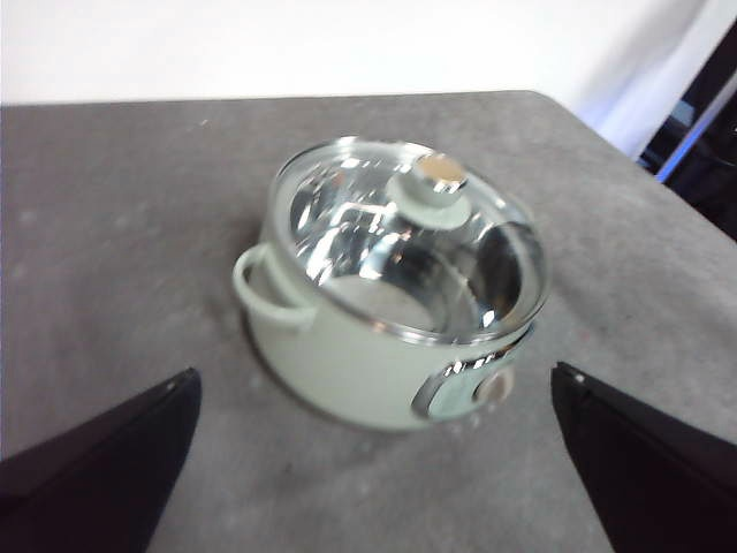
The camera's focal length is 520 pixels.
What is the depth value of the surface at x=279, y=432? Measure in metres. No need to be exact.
0.42 metres
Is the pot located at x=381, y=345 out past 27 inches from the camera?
No
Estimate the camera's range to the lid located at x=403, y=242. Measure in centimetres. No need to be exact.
52 centimetres
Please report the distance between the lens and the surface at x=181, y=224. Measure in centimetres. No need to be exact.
56 centimetres
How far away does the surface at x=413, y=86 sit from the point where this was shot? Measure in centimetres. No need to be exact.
95 centimetres
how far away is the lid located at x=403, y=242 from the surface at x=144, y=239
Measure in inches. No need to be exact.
10 inches
